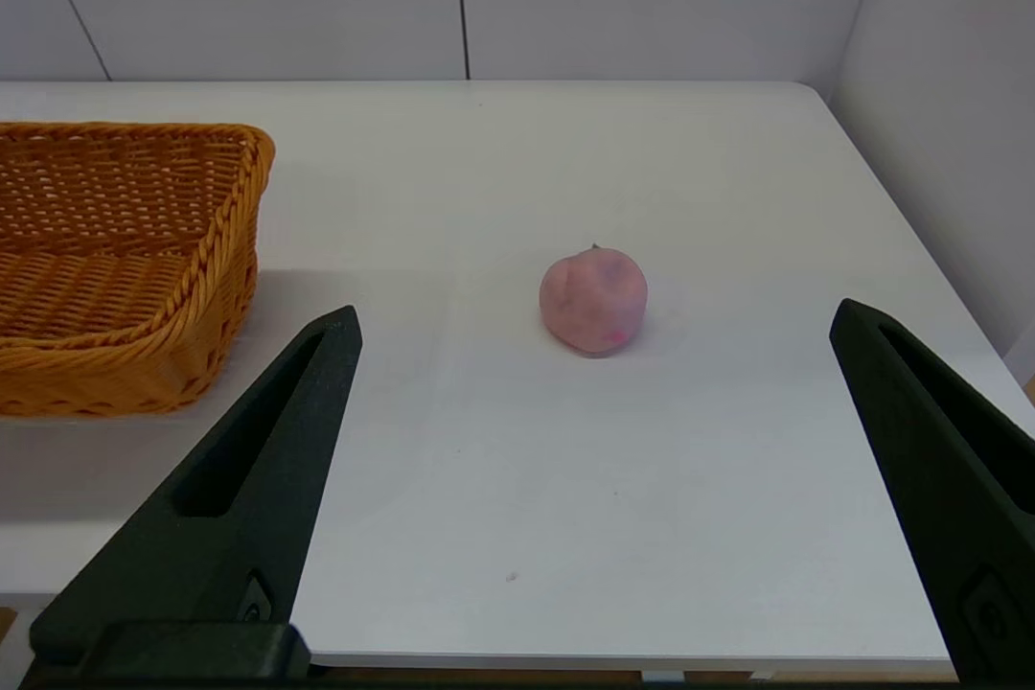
Prompt: Give your best guess for how wide the peach is. (Unit: centimetres)
Response: 6.6 cm.

Prompt: What's the distance from my viewpoint to the peach in centimetres?
Response: 36.5 cm.

Prompt: Give me the range from the camera to the basket. (Unit: centimetres)
Response: 44.8 cm.

